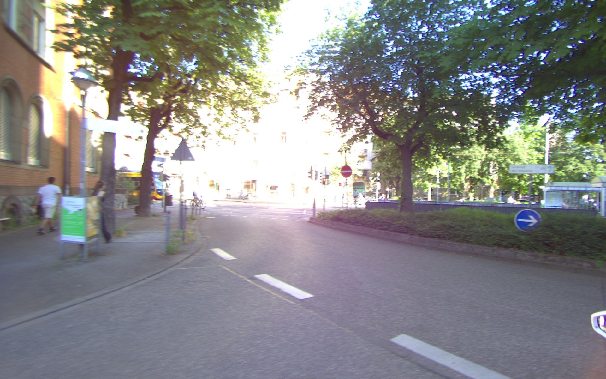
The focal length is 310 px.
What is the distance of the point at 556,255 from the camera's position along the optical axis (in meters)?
7.26

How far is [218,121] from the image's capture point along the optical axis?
19.9m

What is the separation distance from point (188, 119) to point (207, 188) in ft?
115

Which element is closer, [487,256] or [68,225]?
[68,225]

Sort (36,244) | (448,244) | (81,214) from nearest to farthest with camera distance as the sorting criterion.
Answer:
(81,214), (36,244), (448,244)

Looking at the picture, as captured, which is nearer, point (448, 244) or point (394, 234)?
point (448, 244)

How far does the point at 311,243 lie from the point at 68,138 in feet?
41.7

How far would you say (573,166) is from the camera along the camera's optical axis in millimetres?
38635

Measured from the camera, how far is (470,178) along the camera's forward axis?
43567 millimetres

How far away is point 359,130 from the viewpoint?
15394 millimetres

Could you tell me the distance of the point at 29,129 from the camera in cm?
1193

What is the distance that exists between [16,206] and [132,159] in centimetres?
5494

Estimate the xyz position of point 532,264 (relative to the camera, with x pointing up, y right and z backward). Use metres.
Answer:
(-1.61, 5.28, -7.22)

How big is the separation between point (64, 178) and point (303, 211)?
14.9 metres

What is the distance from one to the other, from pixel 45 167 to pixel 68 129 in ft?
7.99

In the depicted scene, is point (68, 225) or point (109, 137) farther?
point (109, 137)

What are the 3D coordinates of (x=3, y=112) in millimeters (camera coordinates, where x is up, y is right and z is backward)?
(2498, -9938, -10242)

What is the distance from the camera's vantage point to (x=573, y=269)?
266 inches

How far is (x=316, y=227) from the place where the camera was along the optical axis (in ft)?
43.6

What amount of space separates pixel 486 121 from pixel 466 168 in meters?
31.9

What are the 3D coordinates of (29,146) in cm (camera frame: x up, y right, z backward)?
(164, -1047, -1179)

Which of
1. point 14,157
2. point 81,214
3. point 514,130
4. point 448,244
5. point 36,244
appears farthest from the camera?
point 514,130

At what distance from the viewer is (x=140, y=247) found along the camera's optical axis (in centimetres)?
770
